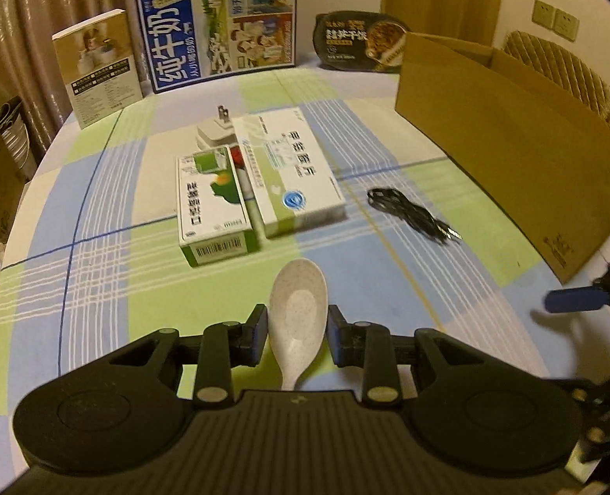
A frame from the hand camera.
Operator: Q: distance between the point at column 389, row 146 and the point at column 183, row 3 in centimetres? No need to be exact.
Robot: Best guess: 40 cm.
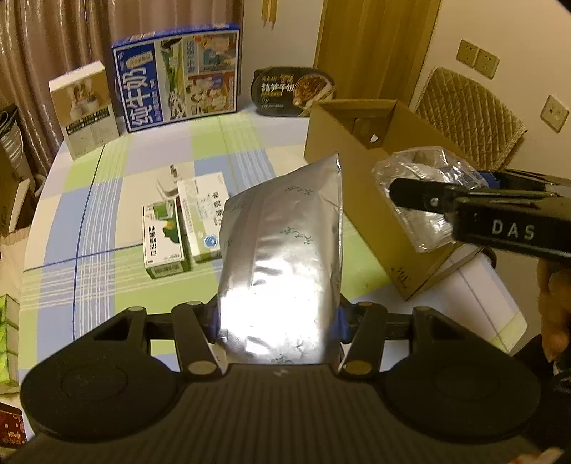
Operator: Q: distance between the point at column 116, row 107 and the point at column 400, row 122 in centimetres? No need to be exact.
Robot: Best guess: 65 cm.
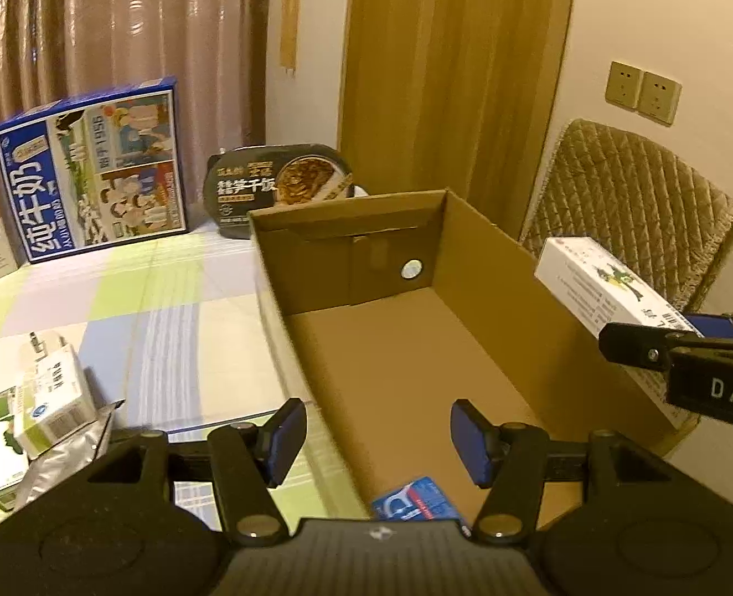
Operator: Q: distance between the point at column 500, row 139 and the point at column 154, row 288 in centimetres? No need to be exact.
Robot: Best guess: 73 cm.
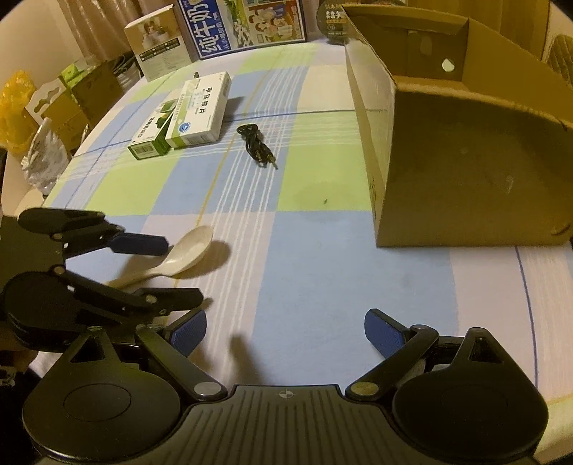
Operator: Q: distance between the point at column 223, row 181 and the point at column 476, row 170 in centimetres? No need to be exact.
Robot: Best guess: 23 cm.
